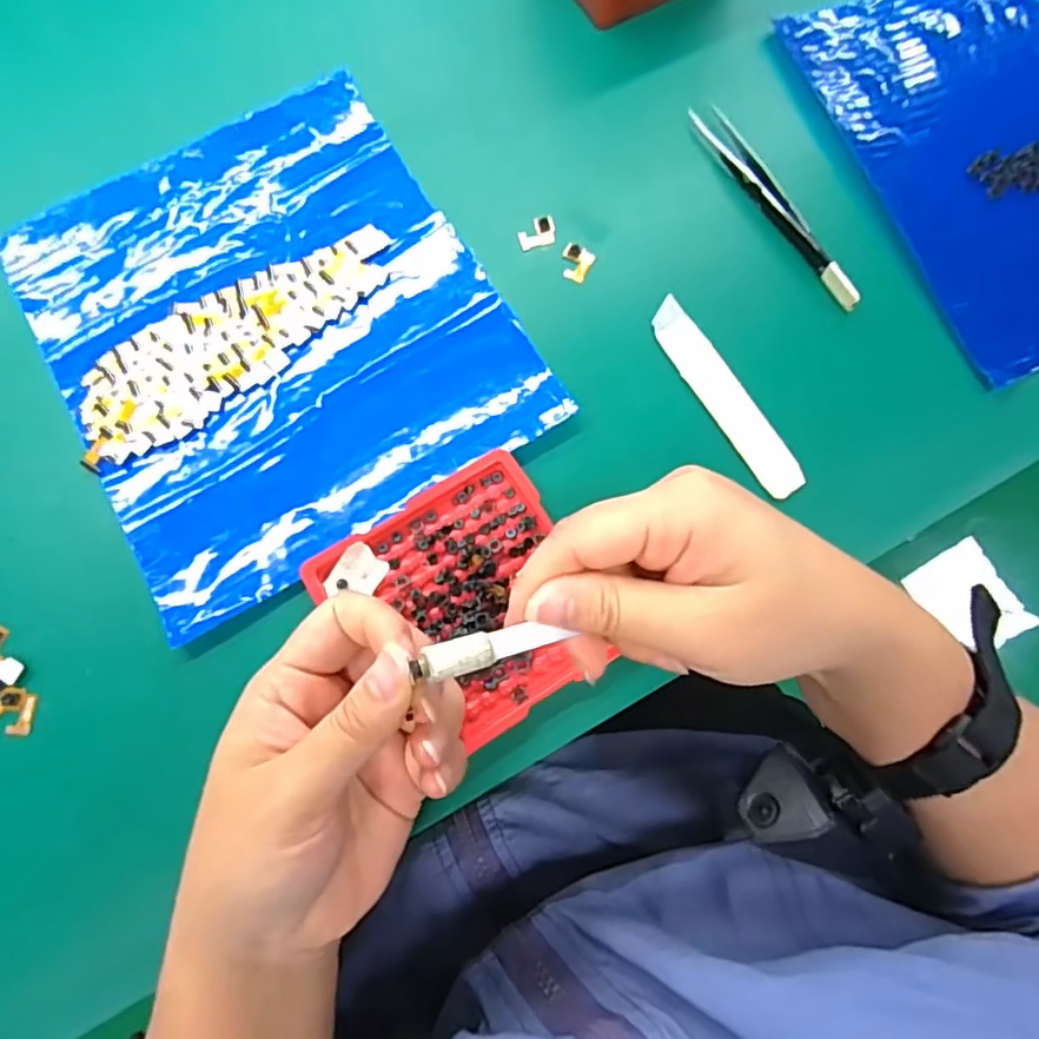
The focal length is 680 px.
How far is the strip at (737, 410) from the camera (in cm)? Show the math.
Opposite edges: (658, 308), (794, 494)
Real size across the line of sight ≈ 10.4 cm
Size in pixels = √((794 - 658)² + (494 - 308)²) = 230 px
Depth = focal length × real size / size in pixels = 680 × 10.4 / 230 = 30.7 cm
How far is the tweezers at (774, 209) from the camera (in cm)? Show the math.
Opposite edges: (690, 109), (854, 310)
Real size across the line of sight ≈ 12.4 cm
Size in pixels = √((854 - 690)² + (310 - 109)²) = 259 px
Depth = focal length × real size / size in pixels = 680 × 12.4 / 259 = 32.6 cm
